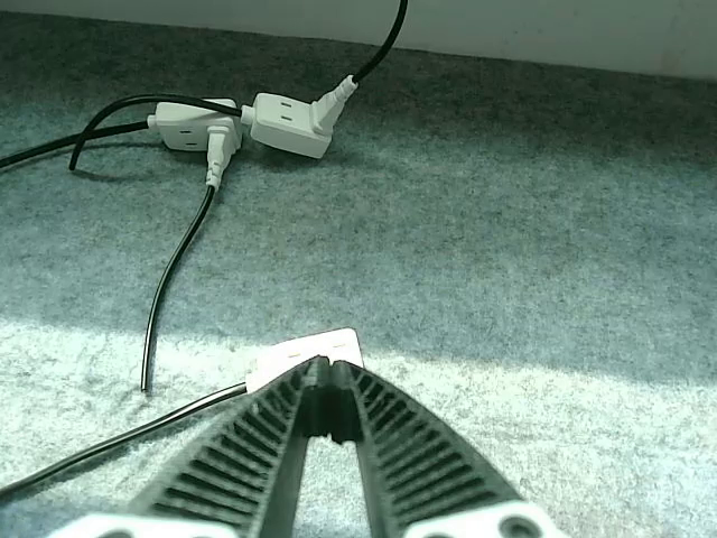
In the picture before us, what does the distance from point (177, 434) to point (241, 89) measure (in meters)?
0.24

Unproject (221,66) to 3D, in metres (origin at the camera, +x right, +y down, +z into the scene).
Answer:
(-0.112, -0.152, 0.379)

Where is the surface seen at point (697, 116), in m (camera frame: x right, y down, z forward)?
(0.248, -0.117, 0.385)

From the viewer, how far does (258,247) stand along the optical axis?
11.72 inches

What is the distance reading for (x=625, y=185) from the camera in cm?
34.2

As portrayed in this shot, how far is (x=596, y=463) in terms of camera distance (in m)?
0.24

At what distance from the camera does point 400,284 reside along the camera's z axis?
29.0 centimetres

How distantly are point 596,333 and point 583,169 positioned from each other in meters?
0.12

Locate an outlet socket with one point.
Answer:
[306, 351]

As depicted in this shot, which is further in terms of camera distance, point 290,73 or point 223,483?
point 290,73

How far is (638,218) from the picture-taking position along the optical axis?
0.33 m

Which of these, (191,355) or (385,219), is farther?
(385,219)

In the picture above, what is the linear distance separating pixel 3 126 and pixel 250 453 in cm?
36.1

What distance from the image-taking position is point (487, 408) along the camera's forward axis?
0.834 feet

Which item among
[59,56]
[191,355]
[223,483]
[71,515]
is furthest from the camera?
[59,56]

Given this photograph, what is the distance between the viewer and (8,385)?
0.805ft

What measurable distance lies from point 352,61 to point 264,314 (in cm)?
22.4

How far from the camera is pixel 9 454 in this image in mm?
228
